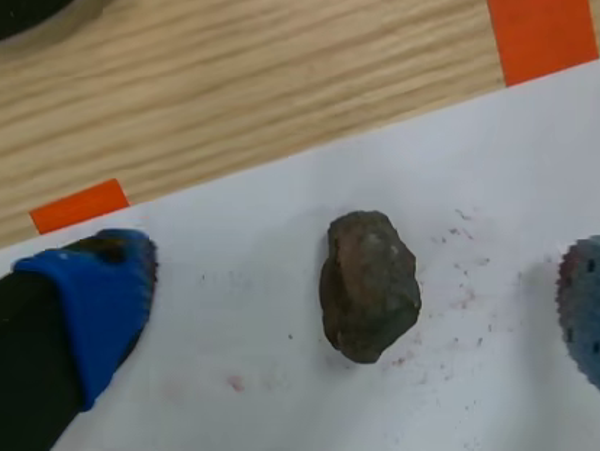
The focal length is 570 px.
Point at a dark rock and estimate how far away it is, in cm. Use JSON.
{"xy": [370, 293], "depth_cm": 10.1}
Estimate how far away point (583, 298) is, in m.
0.11
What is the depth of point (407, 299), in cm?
10.4
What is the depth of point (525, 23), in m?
0.11
